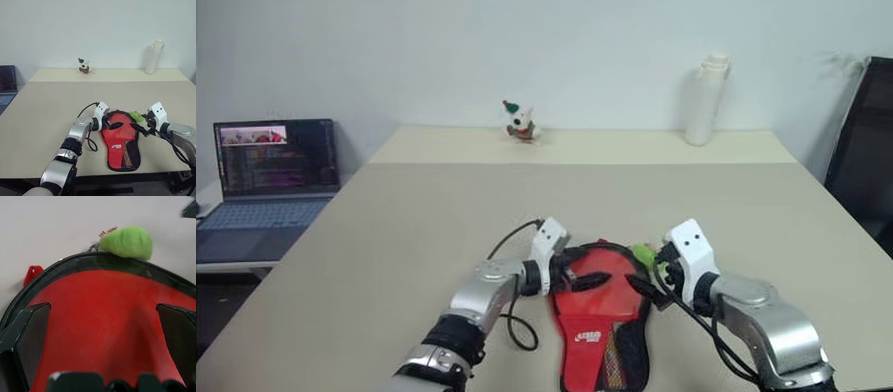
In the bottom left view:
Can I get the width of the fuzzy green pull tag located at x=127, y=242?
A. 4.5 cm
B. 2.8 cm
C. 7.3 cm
B
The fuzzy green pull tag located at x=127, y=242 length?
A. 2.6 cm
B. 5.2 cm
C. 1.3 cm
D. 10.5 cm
B
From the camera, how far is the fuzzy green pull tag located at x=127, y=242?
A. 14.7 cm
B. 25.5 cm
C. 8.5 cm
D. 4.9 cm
A
